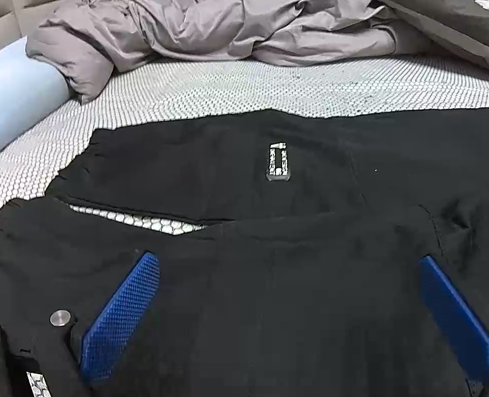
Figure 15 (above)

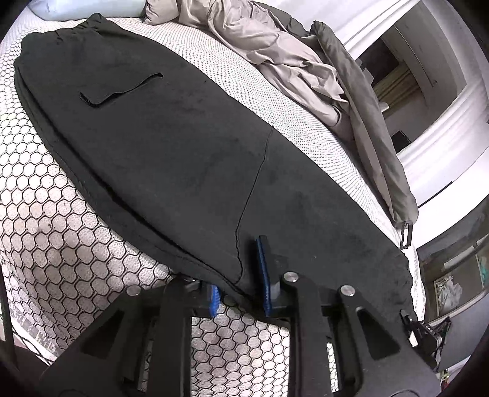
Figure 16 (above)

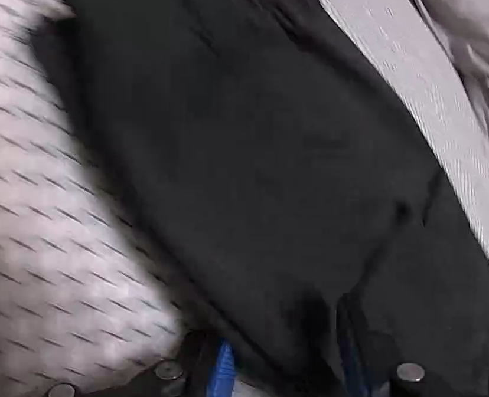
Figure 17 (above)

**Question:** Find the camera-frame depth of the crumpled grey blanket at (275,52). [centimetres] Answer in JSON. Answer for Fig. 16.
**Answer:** {"answer_cm": 51.3}

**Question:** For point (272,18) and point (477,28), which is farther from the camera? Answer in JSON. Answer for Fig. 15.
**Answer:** {"answer": "point (272,18)"}

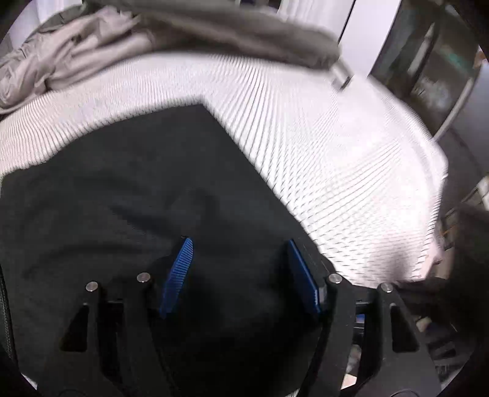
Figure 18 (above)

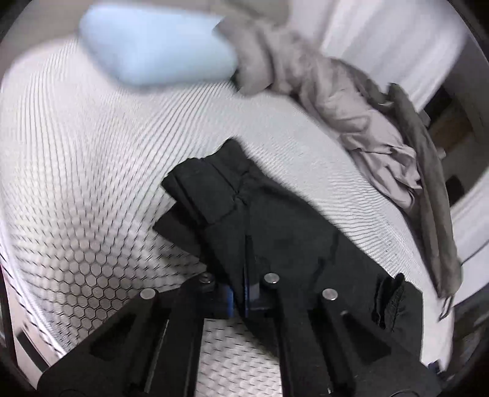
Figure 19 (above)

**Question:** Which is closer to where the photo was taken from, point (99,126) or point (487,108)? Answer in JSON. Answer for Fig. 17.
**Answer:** {"answer": "point (99,126)"}

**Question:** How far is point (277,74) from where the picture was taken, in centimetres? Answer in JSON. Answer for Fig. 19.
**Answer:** {"answer_cm": 49.0}

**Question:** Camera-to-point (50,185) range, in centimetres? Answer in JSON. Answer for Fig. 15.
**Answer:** {"answer_cm": 34.7}

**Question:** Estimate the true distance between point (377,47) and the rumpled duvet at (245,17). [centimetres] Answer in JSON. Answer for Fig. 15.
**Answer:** {"answer_cm": 30.7}

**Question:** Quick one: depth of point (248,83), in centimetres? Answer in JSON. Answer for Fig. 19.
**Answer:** {"answer_cm": 47.9}

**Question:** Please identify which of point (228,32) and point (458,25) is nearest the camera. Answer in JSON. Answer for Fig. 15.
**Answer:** {"answer": "point (458,25)"}

